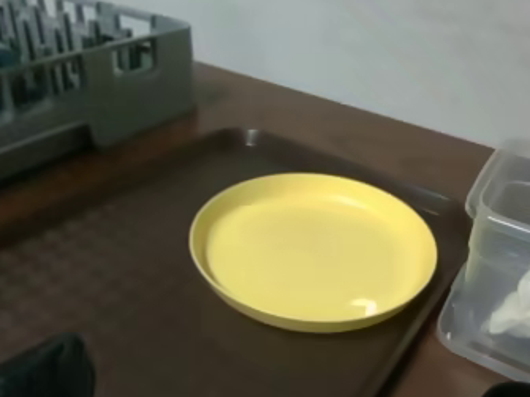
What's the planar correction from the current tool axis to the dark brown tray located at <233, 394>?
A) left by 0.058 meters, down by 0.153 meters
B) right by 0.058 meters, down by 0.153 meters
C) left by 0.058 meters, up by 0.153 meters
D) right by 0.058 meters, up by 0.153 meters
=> A
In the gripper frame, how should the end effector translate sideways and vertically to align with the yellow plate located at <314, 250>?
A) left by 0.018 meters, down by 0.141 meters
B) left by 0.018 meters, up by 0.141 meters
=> A
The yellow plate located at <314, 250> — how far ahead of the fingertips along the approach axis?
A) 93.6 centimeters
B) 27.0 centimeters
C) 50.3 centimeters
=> B
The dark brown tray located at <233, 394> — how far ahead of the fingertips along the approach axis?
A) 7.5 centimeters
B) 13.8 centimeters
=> B
